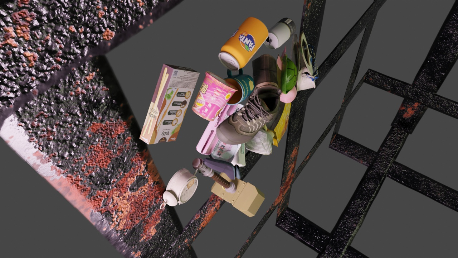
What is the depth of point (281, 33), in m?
1.032
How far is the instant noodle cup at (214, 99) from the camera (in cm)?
88.3
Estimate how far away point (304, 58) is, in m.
1.177
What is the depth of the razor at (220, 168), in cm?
105.3
